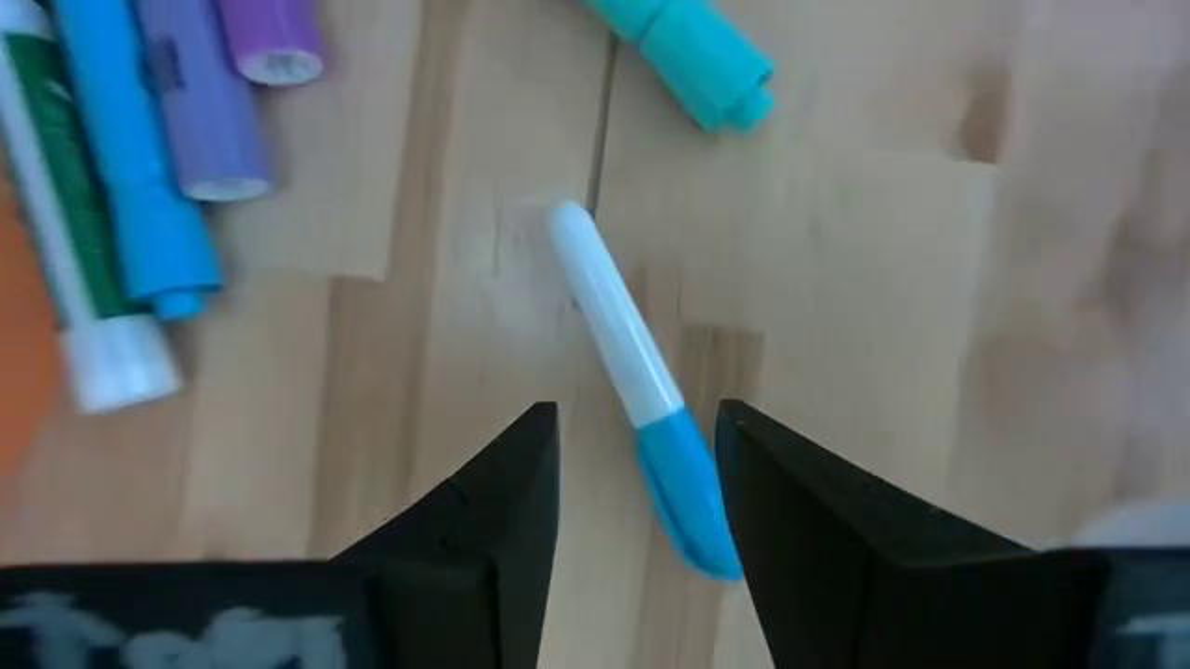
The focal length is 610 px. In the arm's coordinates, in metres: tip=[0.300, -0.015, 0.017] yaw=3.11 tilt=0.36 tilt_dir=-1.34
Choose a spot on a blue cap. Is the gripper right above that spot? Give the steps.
Blue cap: at (688, 489)
Going straight down, the gripper lands at: (649, 418)
Offset right in the image ≈ 0.008 m
Offset up in the image ≈ -0.015 m
Image right, in the arm's axes = (cos(yaw), sin(yaw)) = (cos(3.11), sin(3.11)) = (-1.000, 0.032)
Image up, in the arm's axes = (-sin(yaw), cos(yaw)) = (-0.032, -1.000)
Move = offset right × image right + offset up × image up = 0.008 × (-1.000, 0.032) + (-0.015) × (-0.032, -1.000) = (-0.008, 0.015) m
Goal = tip + move = (0.300, -0.015) + (-0.008, 0.015) = (0.292, 0.000) m
Distance to move = √((-0.008)² + 0.015²) = 0.017 m
Lined up (within 0.02 m)? 0.017 < 0.02, so yes
